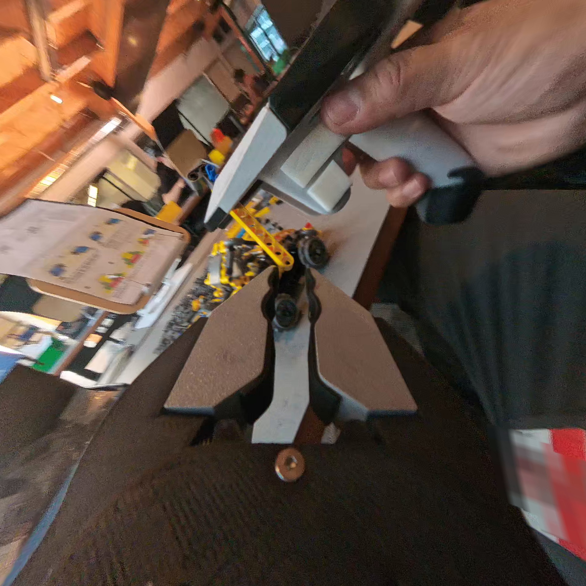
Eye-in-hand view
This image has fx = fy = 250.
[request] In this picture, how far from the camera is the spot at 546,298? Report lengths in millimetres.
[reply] 207
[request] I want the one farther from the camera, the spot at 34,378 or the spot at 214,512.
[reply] spot at 34,378
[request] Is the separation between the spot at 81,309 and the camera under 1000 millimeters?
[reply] Nope.
